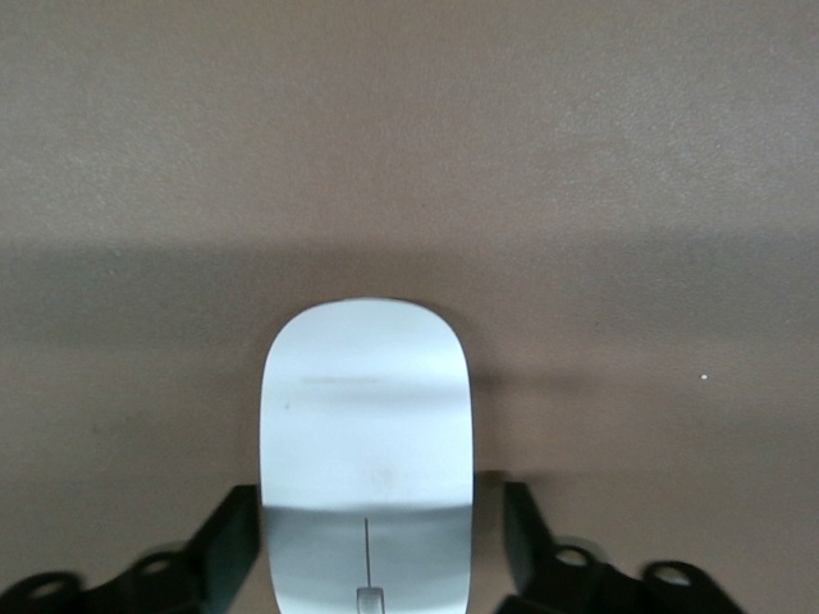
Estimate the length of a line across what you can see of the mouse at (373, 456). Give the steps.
Real size ≈ 5.8 cm
Opposite edges: (260, 456), (472, 456)
Apparent size = 472 - 260 = 212 px
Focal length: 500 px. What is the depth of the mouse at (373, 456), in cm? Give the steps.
Distance from the camera = focal length × real size / apparent size = 500 × 5.8 / 212 = 13.7 cm
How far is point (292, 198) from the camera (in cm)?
13.7
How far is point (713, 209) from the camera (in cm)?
13.7
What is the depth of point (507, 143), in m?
0.134
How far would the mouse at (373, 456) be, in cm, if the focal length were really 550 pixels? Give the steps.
Distance from the camera = focal length × real size / apparent size = 550 × 5.8 / 212 = 15.0 cm
